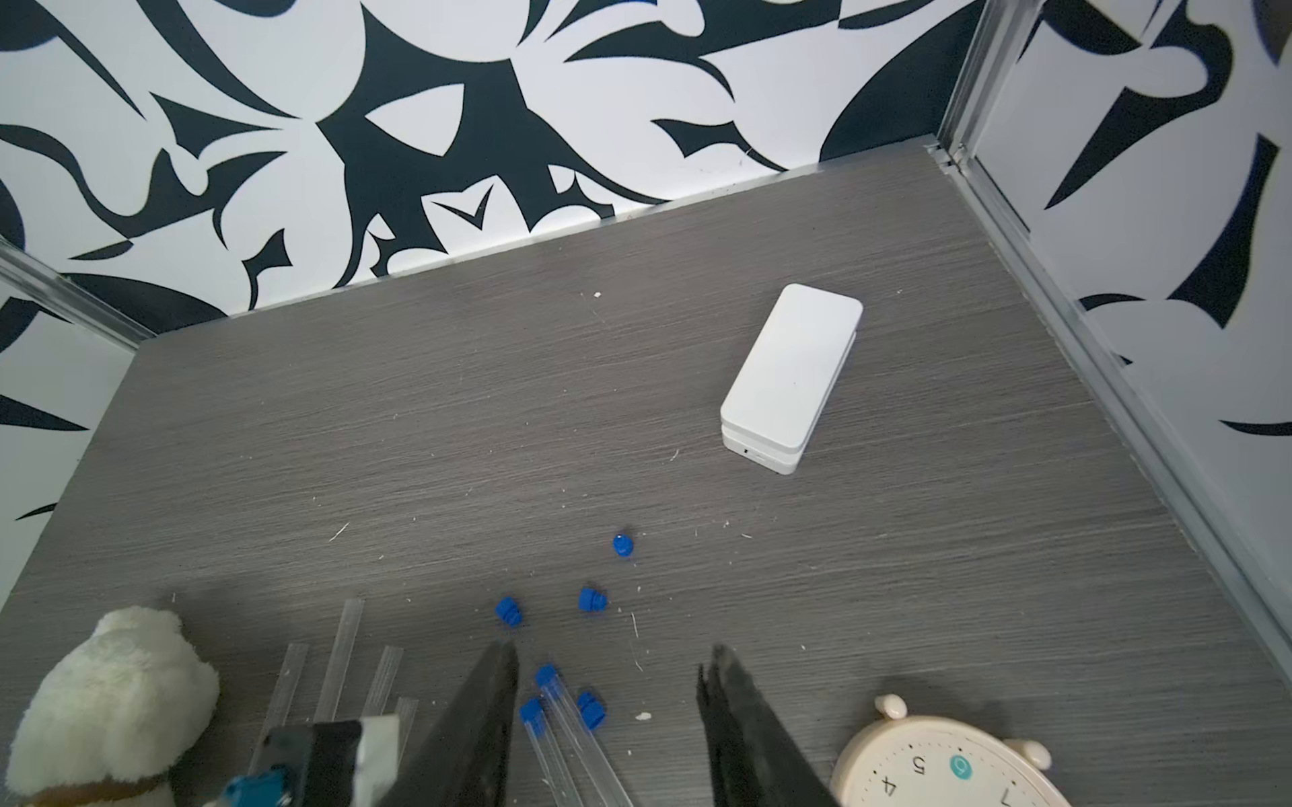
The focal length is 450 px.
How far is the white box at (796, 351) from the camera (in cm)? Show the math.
Real span ≈ 14.9 cm
Opposite edges: (749, 458), (824, 291)
Span in the image = √((824 − 749)² + (458 − 291)²) = 183 px
Distance = focal length × real span ÷ span in the image = 450 × 14.9 ÷ 183 = 36.6 cm
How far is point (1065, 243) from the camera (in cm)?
43.4
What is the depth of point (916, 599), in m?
0.321
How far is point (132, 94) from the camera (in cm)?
46.5
